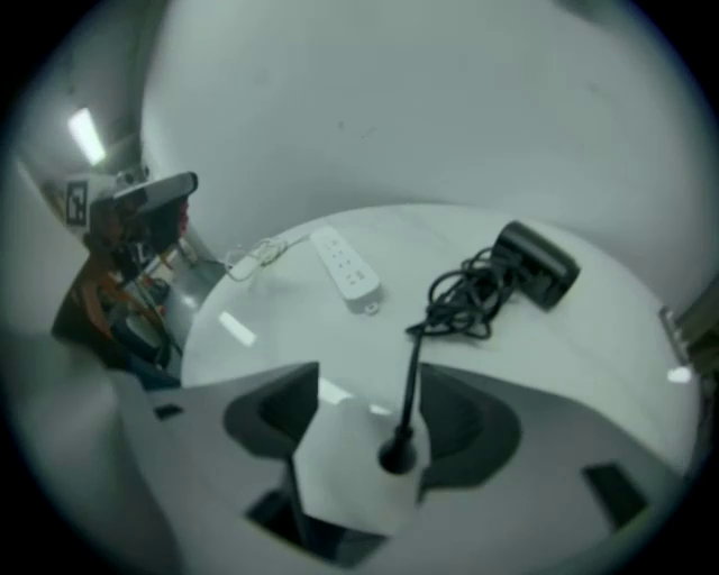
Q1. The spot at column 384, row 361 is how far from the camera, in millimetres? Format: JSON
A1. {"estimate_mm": 164}

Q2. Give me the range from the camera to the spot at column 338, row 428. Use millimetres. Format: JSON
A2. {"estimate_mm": 128}

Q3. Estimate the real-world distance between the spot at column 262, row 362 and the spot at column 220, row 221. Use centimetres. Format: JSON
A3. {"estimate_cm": 139.7}

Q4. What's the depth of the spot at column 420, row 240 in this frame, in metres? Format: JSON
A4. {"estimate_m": 0.277}

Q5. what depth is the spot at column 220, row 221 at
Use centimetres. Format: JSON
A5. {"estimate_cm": 102.5}

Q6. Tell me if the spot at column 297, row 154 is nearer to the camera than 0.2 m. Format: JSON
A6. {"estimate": false}

